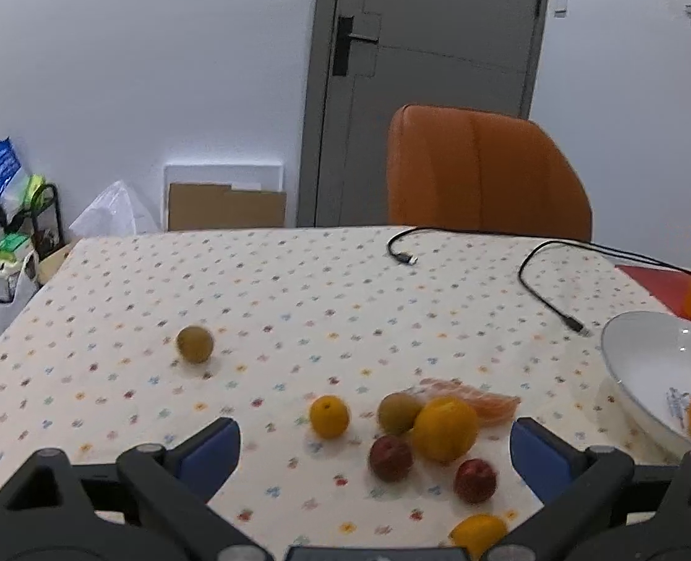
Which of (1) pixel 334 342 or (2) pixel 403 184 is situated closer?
(1) pixel 334 342

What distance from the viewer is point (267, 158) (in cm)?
166.7

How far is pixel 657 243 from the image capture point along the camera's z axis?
103.8cm

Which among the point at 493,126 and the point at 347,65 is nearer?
the point at 493,126

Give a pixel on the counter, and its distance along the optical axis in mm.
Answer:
(290, 298), 410 mm

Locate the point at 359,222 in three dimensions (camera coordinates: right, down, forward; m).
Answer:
(0.052, -0.231, 1.810)

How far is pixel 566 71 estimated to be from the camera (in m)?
1.410

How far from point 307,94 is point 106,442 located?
154.1cm

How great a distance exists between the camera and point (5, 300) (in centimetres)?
128.2

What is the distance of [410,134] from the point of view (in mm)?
646

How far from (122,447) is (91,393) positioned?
2.28 inches

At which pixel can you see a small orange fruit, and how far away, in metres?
(328, 416), 0.255 metres

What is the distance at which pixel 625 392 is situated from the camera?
0.257 meters

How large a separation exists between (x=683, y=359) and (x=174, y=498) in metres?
0.439

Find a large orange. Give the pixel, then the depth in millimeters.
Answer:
[445, 430], 238 millimeters

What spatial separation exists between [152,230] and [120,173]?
28.9 centimetres

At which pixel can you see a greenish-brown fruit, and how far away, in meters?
(398, 412), 0.258 meters

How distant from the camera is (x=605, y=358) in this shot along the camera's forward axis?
0.292 metres

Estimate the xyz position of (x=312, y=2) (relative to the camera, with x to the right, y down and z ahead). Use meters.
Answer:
(-0.134, -1.000, 1.430)

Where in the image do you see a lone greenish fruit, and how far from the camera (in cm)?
[195, 344], 30.8 cm

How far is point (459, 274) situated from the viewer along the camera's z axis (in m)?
0.484

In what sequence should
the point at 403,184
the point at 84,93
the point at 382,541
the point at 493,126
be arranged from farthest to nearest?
the point at 84,93
the point at 493,126
the point at 403,184
the point at 382,541
